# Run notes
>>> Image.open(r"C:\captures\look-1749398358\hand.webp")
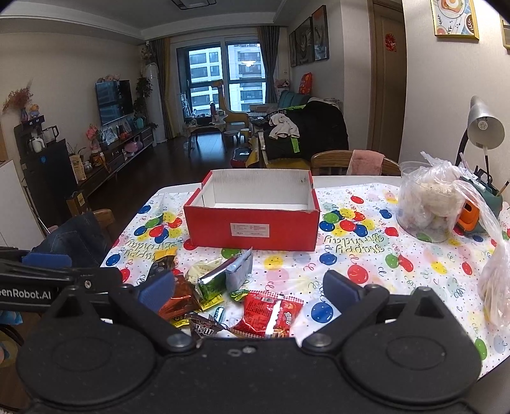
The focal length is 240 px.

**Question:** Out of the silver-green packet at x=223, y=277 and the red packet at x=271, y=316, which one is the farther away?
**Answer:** silver-green packet

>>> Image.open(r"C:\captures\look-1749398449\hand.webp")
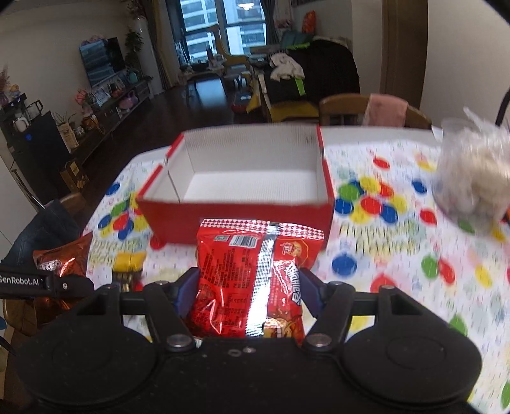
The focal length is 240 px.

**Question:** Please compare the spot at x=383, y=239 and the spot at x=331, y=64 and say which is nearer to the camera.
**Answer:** spot at x=383, y=239

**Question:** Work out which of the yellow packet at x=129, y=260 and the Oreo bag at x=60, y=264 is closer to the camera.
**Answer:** Oreo bag

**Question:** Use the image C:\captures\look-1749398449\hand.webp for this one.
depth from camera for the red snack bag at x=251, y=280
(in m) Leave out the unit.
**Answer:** 0.14

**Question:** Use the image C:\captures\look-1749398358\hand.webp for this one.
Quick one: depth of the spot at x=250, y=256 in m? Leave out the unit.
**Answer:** 0.44

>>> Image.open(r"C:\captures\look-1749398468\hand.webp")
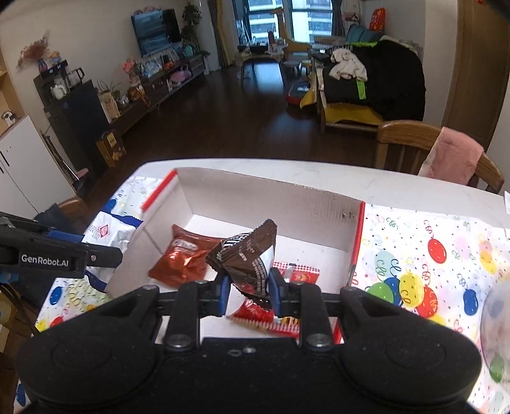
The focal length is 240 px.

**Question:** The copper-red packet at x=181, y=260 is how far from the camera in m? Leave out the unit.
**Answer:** 0.32

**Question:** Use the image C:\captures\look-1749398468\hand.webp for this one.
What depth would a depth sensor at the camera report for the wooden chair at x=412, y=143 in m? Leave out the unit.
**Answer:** 0.56

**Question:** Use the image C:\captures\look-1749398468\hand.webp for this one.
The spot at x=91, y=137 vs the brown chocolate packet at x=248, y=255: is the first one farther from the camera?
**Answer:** Yes.

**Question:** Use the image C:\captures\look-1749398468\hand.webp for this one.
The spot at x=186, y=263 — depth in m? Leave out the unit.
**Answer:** 0.31

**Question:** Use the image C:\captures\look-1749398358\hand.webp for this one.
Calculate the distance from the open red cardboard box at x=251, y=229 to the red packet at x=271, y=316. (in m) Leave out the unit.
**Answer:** 0.20

